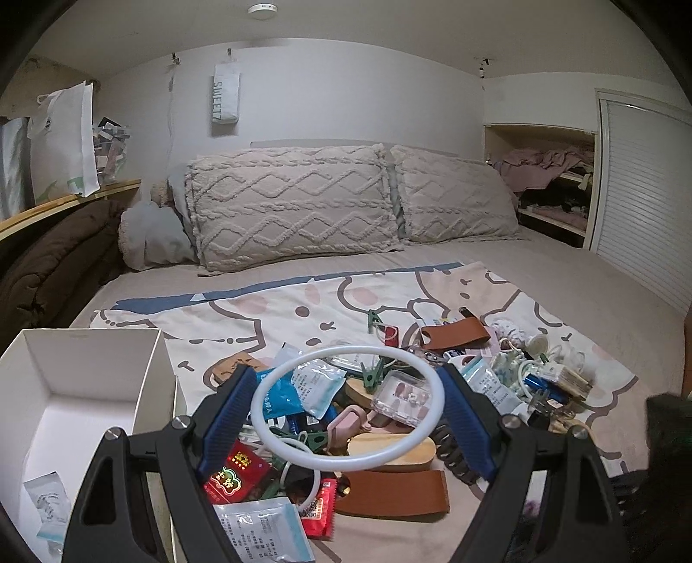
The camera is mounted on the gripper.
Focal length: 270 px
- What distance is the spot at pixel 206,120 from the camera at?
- 89.0 cm.
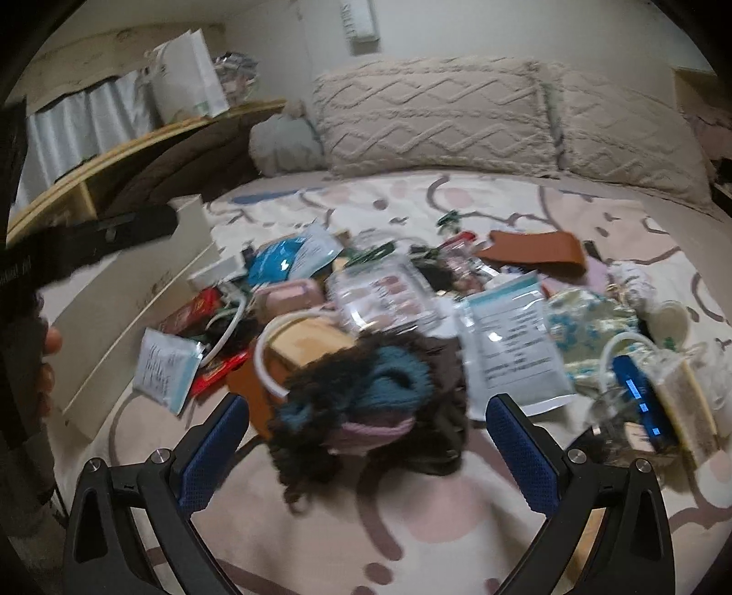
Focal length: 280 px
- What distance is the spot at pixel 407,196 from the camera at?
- 42.7 cm.
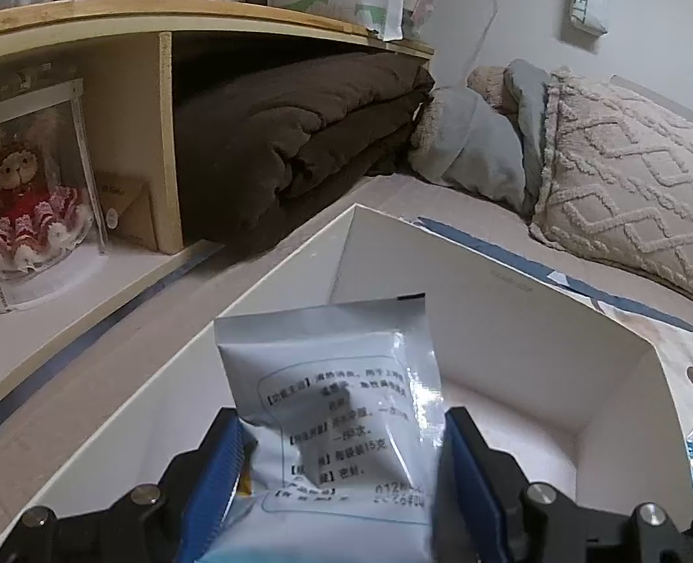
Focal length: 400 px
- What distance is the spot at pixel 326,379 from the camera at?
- 10.2 cm.
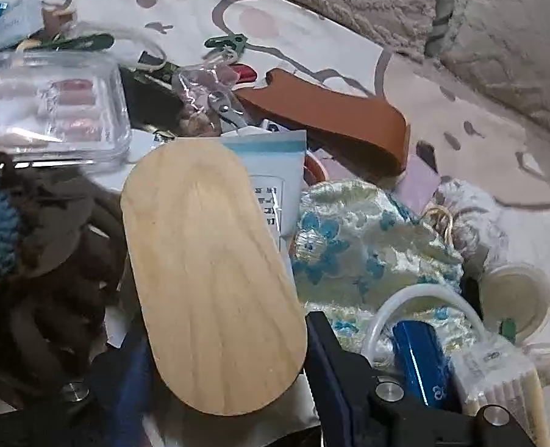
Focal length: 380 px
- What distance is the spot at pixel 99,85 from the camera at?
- 17.0 cm.
